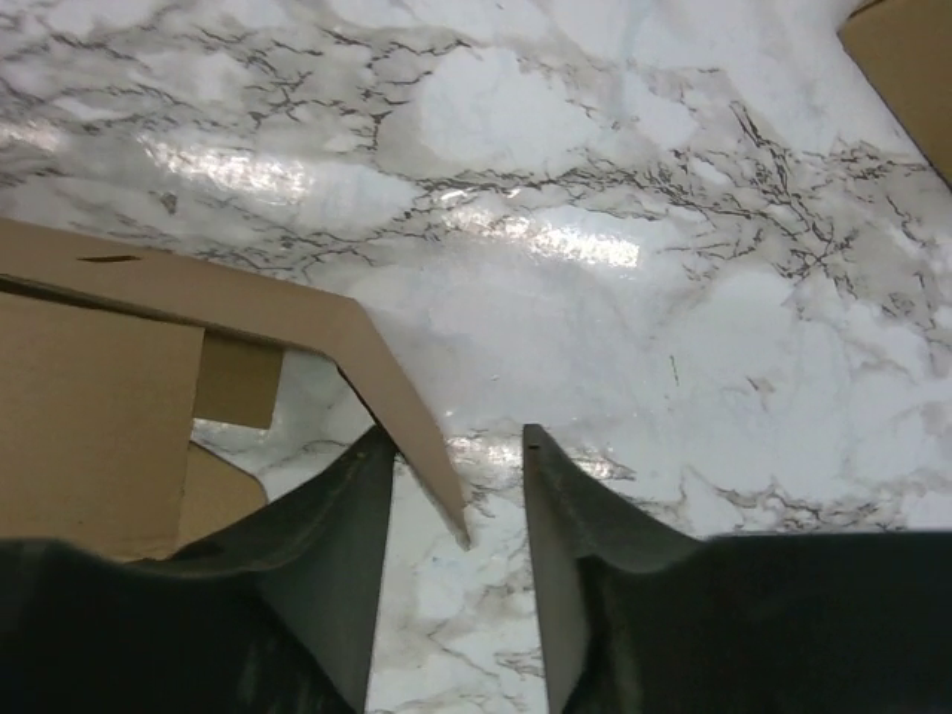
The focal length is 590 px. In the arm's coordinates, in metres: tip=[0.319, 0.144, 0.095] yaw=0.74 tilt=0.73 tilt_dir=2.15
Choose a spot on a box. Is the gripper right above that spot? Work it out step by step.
Box: pixel (130, 342)
Where the gripper would land: (434, 380)
Offset right in the picture ≈ -0.066 m
Offset up in the picture ≈ 0.029 m
Picture right, in the arm's axes = (cos(yaw), sin(yaw)) = (cos(0.74), sin(0.74)) = (0.738, 0.674)
Picture up, in the arm's axes = (-sin(yaw), cos(yaw)) = (-0.674, 0.738)
Move = offset right × picture right + offset up × picture up = -0.066 × (0.738, 0.674) + 0.029 × (-0.674, 0.738) = (-0.068, -0.023) m
Target = tip + move = (0.319, 0.144) + (-0.068, -0.023) = (0.251, 0.121) m
Length of the move = √((-0.068)² + (-0.023)²) = 0.072 m
Lined up (within 0.02 m)? 0.072 ≥ 0.02, so no
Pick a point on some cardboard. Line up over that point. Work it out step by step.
Cardboard: pixel (897, 40)
Where the gripper would land: (434, 380)
Offset right in the picture ≈ 0.170 m
Offset up in the picture ≈ 0.122 m
Picture right, in the arm's axes = (cos(yaw), sin(yaw)) = (cos(0.74), sin(0.74)) = (0.738, 0.674)
Picture up, in the arm's axes = (-sin(yaw), cos(yaw)) = (-0.674, 0.738)
Move = offset right × picture right + offset up × picture up = 0.170 × (0.738, 0.674) + 0.122 × (-0.674, 0.738) = (0.043, 0.205) m
Target = tip + move = (0.319, 0.144) + (0.043, 0.205) = (0.362, 0.349) m
Length of the move = √(0.043² + 0.205²) = 0.209 m
Lined up already (within 0.02 m)? 0.209 ≥ 0.02, so no
